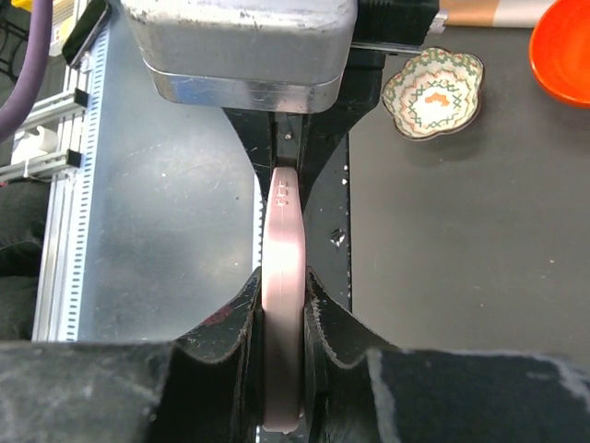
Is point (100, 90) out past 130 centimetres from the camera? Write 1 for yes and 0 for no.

0

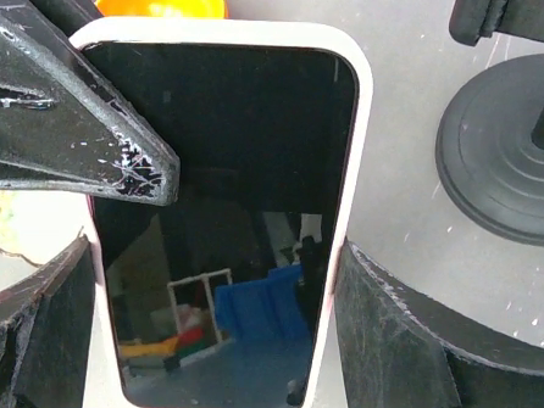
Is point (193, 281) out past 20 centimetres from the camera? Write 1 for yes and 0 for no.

0

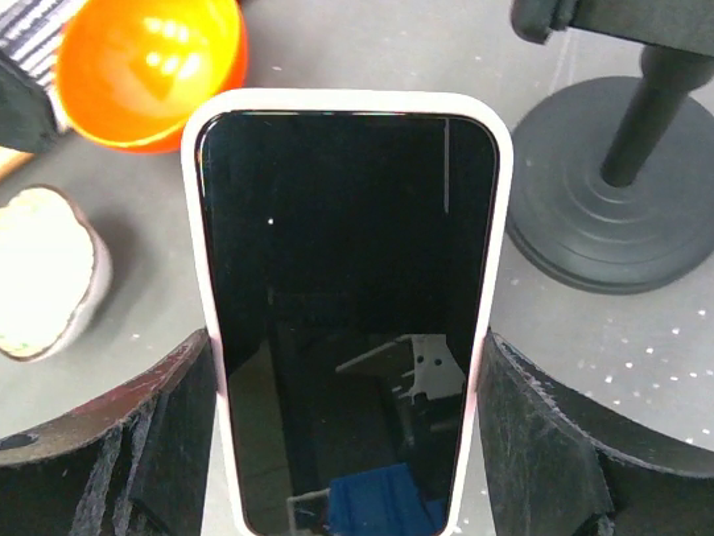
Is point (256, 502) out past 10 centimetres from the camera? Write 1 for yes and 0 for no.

1

